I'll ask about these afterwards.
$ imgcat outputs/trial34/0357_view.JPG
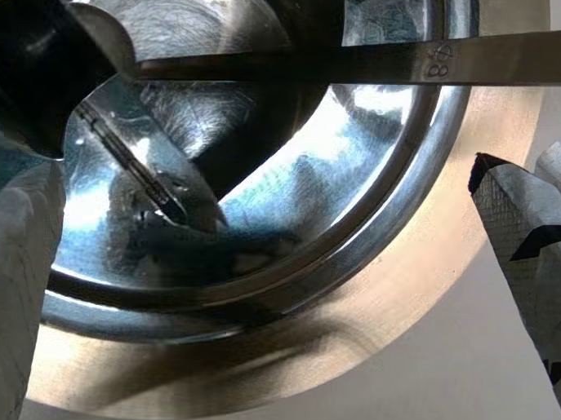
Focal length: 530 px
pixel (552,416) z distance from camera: 247 mm
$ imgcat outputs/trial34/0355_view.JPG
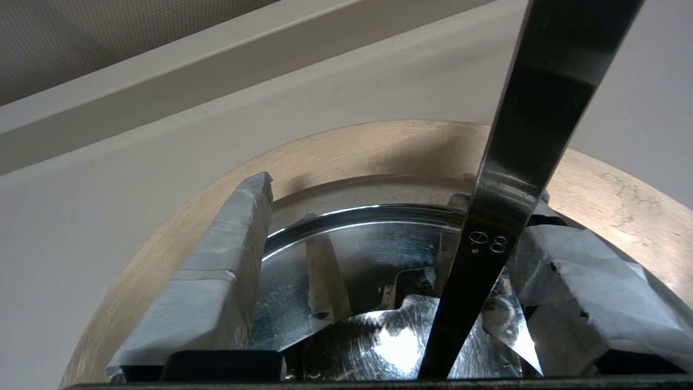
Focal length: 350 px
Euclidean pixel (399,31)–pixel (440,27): 20 mm
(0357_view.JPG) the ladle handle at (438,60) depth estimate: 139 mm
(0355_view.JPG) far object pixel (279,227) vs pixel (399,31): Pixel (399,31)
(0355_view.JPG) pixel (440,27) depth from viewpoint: 169 mm
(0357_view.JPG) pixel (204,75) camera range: 200 mm
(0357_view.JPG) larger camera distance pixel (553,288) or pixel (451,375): Pixel (451,375)
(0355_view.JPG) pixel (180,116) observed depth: 187 mm
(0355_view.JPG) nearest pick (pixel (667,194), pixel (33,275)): Pixel (667,194)
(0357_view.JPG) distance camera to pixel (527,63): 121 mm
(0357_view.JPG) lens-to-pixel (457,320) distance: 233 mm
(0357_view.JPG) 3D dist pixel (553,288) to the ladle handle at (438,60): 69 mm
